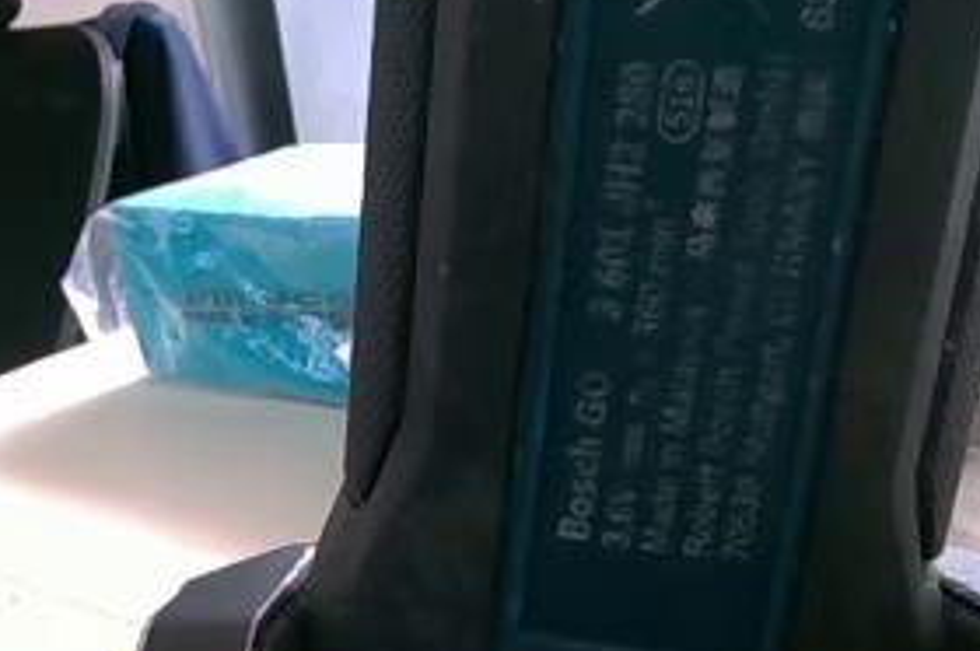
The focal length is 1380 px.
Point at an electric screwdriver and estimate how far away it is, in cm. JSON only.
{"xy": [701, 71], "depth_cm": 6.2}
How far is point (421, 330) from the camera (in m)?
0.069
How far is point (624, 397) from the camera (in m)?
0.066
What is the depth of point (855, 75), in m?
0.062
